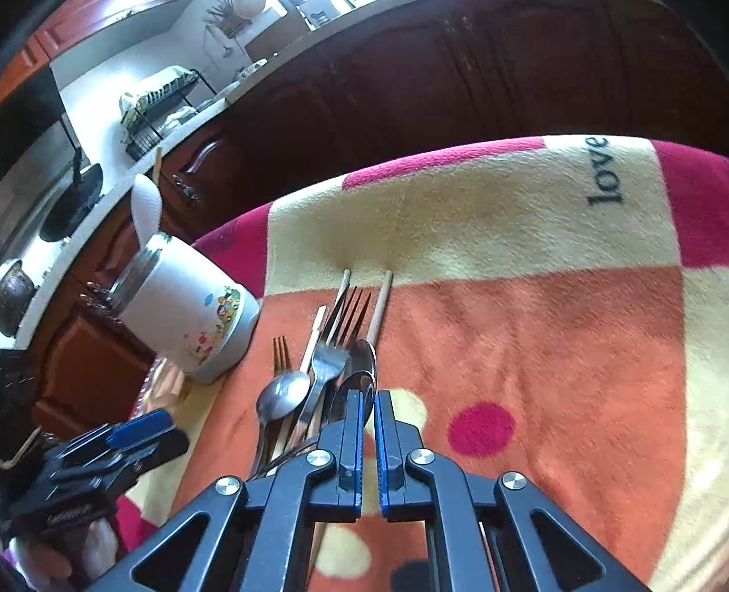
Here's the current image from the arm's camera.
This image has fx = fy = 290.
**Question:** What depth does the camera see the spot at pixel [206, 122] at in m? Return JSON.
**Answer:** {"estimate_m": 0.785}

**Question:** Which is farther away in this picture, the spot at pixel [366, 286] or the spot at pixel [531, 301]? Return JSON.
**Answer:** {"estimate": "spot at pixel [366, 286]"}

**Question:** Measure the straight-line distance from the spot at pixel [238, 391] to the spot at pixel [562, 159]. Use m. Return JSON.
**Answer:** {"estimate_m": 0.298}

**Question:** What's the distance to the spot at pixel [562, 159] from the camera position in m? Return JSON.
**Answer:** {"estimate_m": 0.140}

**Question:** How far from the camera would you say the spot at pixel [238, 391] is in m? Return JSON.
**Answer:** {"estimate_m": 0.221}

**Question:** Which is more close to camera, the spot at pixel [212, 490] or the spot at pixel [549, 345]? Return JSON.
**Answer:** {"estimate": "spot at pixel [212, 490]"}

